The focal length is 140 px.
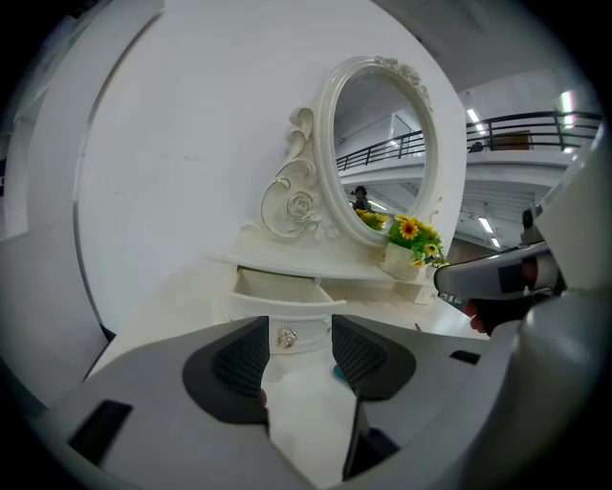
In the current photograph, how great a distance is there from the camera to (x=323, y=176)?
0.313m

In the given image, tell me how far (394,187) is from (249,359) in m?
4.724

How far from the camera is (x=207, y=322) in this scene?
18.2 cm

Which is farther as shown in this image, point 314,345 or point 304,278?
point 304,278

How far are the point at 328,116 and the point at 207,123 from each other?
0.325 meters

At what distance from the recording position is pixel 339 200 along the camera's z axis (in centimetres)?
33.9

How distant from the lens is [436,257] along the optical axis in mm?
280

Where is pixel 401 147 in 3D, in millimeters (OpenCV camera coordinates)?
(3068, -3073, 3522)

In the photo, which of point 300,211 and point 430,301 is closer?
point 300,211

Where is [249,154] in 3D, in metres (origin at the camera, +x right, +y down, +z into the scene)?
(-0.147, -0.242, 0.335)

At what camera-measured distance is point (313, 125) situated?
27.2 cm

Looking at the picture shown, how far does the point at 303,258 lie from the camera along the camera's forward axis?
287 millimetres

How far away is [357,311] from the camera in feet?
1.014

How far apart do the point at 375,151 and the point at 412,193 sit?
1997mm

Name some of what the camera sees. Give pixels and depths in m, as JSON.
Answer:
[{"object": "drawer", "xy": [278, 285], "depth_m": 0.238}]

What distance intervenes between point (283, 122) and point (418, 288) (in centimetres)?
66.7

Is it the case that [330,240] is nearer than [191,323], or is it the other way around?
[191,323]

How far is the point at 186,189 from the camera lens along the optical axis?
0.323m
